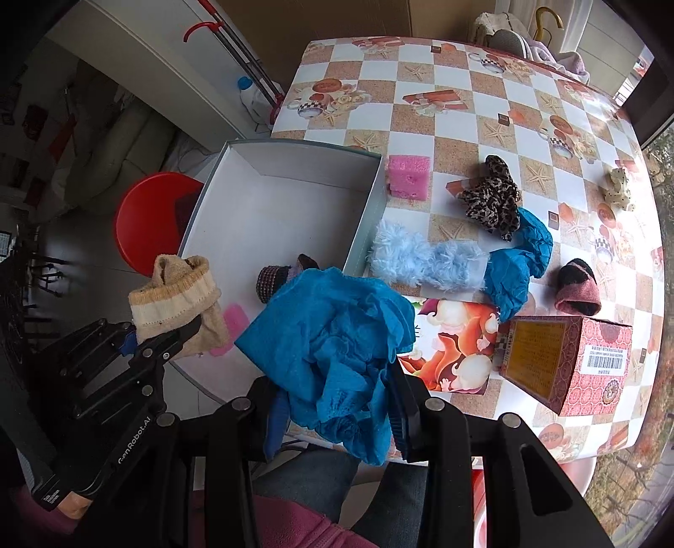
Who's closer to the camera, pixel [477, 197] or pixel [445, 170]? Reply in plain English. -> Comparing how far pixel [477, 197] and pixel [445, 170] are from the camera, the nearer is pixel [477, 197].
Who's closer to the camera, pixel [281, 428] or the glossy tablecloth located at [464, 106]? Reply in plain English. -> Comparing how far pixel [281, 428] and the glossy tablecloth located at [464, 106] are from the camera, the nearer is pixel [281, 428].
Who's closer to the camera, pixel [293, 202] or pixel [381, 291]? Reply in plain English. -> Comparing how far pixel [293, 202] and pixel [381, 291] are from the camera, the nearer is pixel [381, 291].
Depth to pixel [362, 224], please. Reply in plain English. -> The z-distance from the camera to pixel [362, 224] is 9.0 in.
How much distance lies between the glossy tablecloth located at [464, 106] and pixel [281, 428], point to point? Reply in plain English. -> The straight-line distance between the glossy tablecloth located at [464, 106] and pixel [281, 428] is 18.1 in.
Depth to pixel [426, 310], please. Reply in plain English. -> Pixel [426, 310] lies at roughly 9.3 in from the camera.
